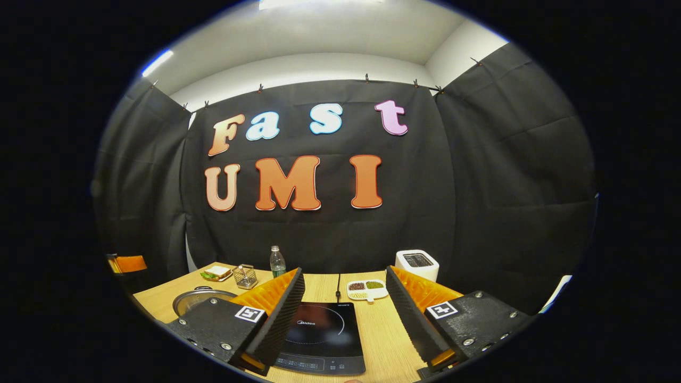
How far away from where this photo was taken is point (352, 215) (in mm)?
860

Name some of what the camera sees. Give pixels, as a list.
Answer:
- glossy black induction cooktop (324, 335)

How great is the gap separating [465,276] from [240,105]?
1.967m

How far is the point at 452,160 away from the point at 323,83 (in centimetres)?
107.0

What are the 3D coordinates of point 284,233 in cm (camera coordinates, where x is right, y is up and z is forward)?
(-30.3, -23.0, 85.9)

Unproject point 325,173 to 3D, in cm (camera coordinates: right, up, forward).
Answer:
(-8.1, 13.1, 88.2)

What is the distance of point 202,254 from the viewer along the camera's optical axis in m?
0.745

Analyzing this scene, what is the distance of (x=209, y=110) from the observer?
949mm

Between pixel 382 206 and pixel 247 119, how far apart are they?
3.551 ft

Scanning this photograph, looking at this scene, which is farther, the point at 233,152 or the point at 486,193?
the point at 233,152

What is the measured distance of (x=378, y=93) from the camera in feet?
3.145

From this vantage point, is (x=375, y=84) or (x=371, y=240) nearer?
(x=371, y=240)

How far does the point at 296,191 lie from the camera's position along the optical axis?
87.1 cm

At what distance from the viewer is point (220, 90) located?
3.534 feet

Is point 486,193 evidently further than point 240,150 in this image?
No

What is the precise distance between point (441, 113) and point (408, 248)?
1.039 metres

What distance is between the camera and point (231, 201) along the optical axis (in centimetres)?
86.0

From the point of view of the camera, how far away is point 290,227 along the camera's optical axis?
2.824 ft
